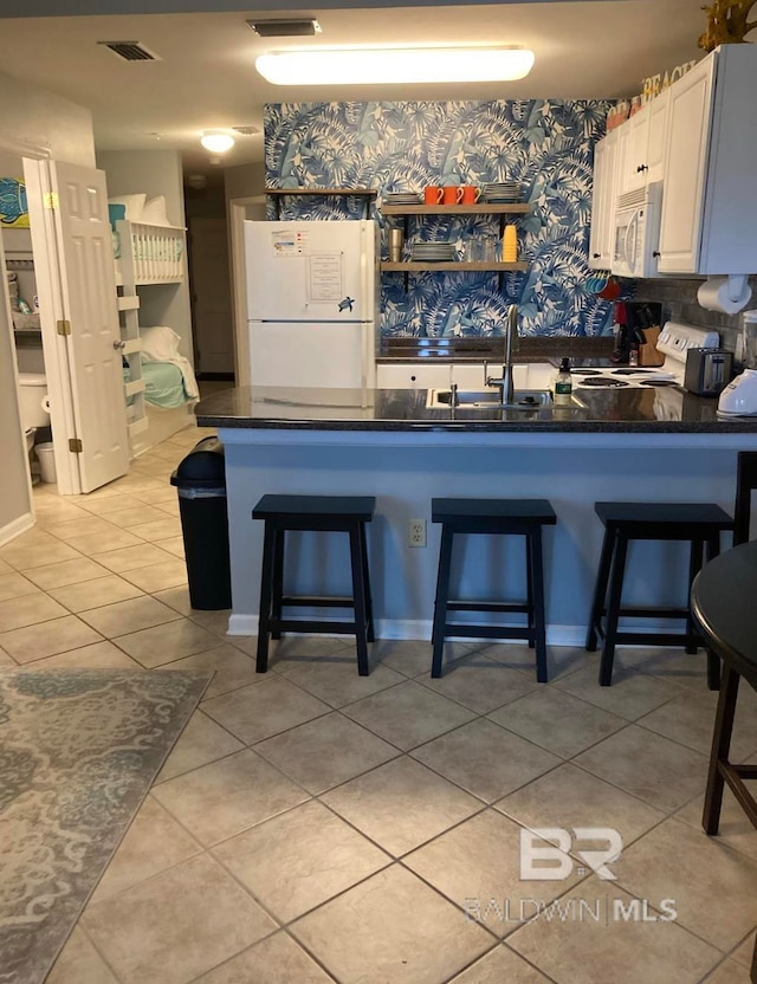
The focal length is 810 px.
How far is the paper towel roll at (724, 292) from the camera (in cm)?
333.4
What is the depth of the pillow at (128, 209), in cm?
649.8
